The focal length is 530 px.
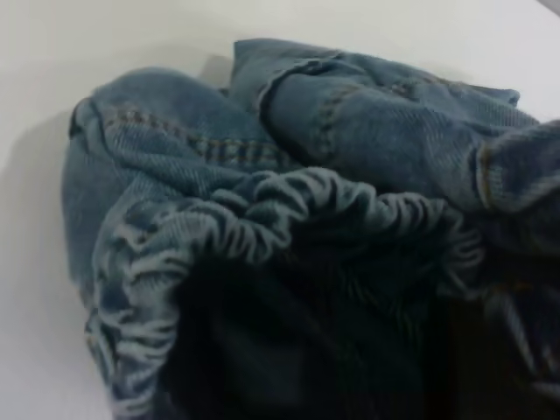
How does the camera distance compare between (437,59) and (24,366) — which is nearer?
(24,366)

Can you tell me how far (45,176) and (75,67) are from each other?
60mm

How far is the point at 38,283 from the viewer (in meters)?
0.26

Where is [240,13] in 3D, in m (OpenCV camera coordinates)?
(-0.029, -0.131, 0.347)

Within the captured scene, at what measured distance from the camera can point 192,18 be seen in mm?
326

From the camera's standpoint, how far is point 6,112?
0.26 metres

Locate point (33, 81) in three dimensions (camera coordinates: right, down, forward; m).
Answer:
(-0.125, -0.067, 0.269)

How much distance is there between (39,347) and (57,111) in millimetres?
117

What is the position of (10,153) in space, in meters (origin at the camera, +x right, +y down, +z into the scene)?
(-0.132, -0.030, 0.260)

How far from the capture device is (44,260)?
263 mm

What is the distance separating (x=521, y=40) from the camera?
1.783 feet

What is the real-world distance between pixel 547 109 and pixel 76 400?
0.51 m

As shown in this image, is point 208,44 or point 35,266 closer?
point 35,266

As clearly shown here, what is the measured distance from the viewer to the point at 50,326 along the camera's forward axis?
262 millimetres

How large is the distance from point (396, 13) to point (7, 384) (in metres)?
0.37

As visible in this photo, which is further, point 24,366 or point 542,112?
point 542,112

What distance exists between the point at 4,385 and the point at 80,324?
41 millimetres

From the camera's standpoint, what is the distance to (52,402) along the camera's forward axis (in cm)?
25.8

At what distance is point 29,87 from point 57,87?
13 millimetres

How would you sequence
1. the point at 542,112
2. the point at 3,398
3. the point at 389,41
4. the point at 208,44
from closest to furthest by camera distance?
1. the point at 3,398
2. the point at 208,44
3. the point at 389,41
4. the point at 542,112

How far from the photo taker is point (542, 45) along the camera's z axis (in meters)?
0.57

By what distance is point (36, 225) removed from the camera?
263 mm

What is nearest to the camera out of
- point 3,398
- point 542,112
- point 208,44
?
point 3,398
